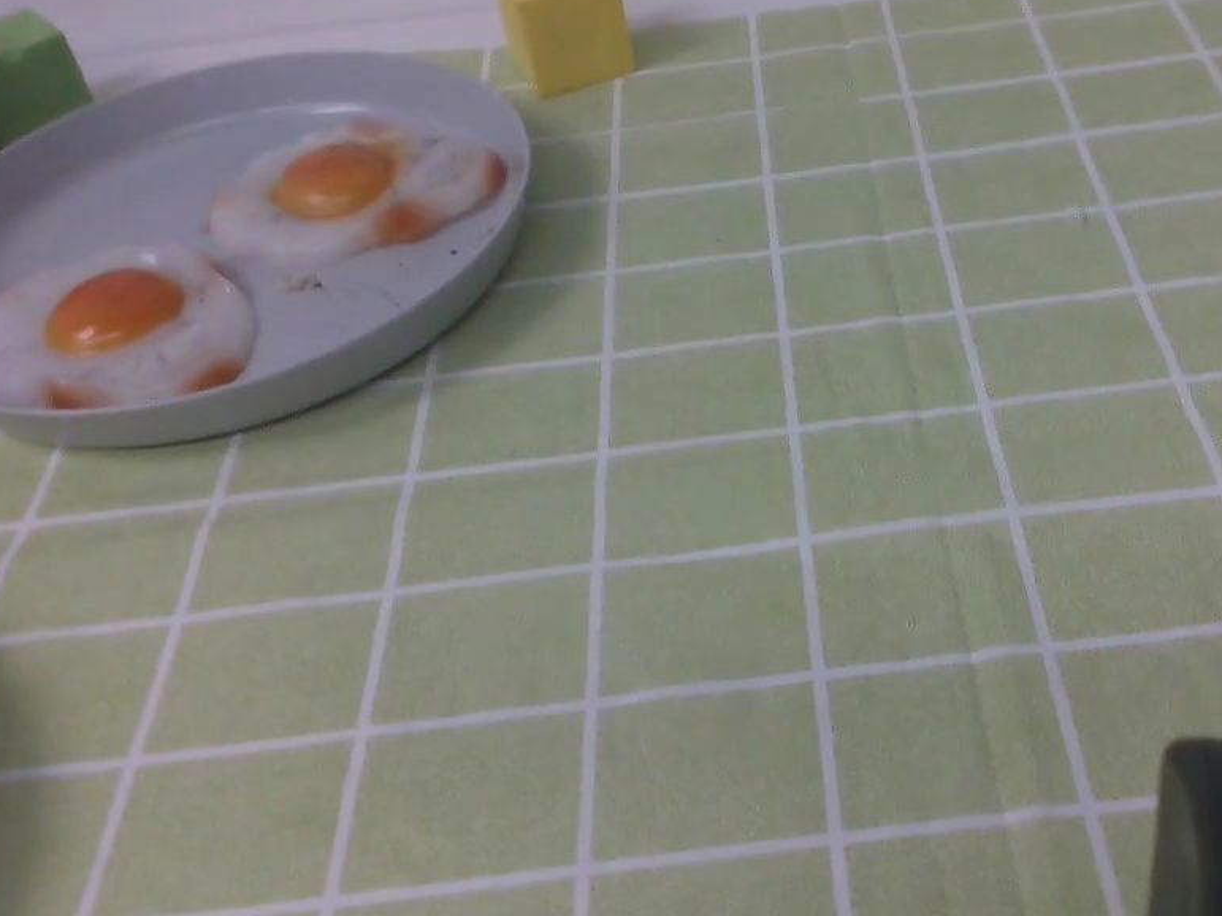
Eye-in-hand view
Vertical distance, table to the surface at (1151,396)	0 inches
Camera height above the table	9 inches
